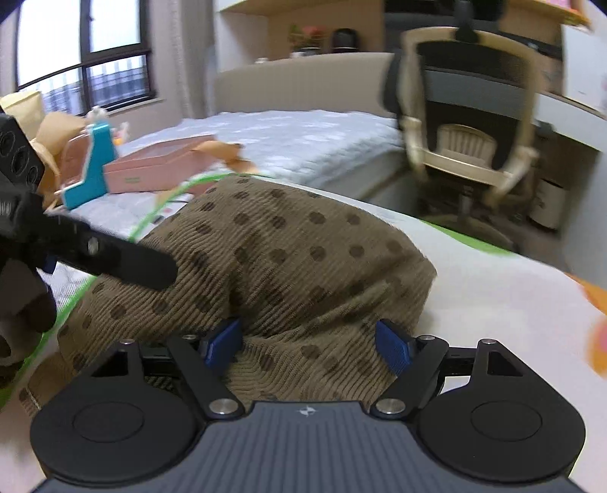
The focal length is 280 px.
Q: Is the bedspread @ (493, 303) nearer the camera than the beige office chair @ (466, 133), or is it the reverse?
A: the bedspread
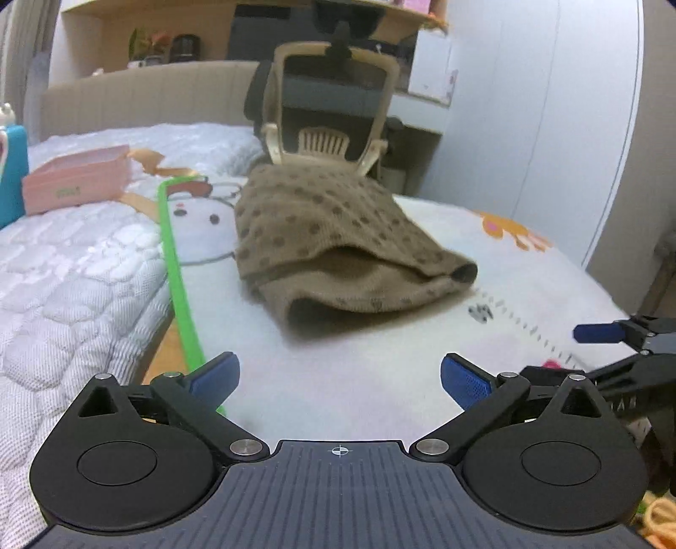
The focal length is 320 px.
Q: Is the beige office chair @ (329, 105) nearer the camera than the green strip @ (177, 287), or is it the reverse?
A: the green strip
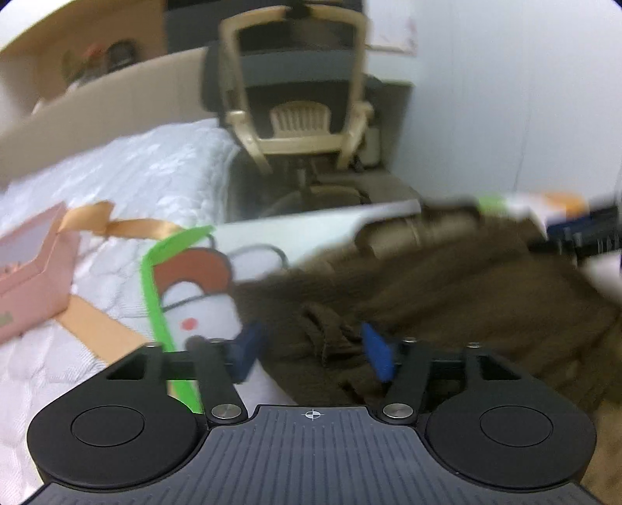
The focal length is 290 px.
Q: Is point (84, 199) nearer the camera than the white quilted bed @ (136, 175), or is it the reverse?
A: point (84, 199)
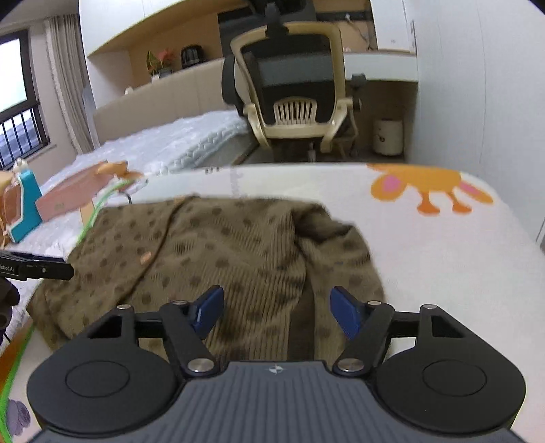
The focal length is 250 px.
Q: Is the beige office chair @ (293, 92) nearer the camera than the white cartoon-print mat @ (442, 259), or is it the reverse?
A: the white cartoon-print mat
